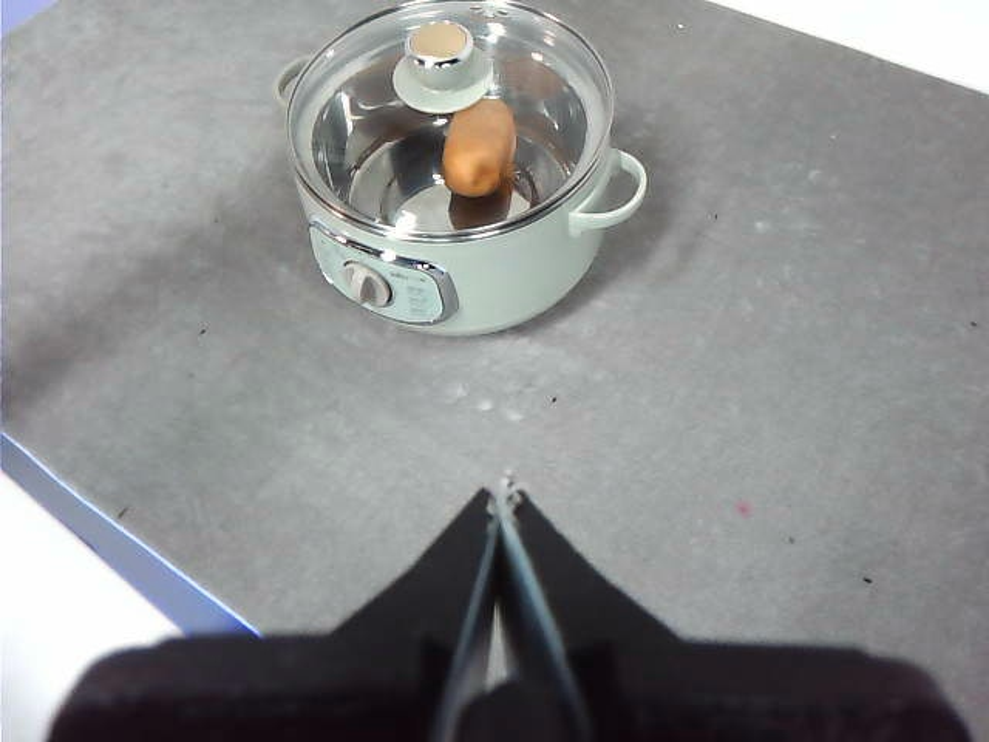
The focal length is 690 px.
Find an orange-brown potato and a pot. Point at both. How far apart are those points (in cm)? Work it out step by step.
Orange-brown potato: pixel (478, 147), depth ≈ 53.8 cm
Pot: pixel (455, 248), depth ≈ 46.0 cm
Gap in the image plane ≈ 9.2 cm
Depth gap = 53.8 − 46.0 = 7.8 cm
Distance = √(gap in the image plane² + depth gap²) = √(9.2² + 7.8²) = 12.1 cm
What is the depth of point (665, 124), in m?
0.683
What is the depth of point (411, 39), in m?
0.465
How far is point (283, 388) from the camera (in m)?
0.555
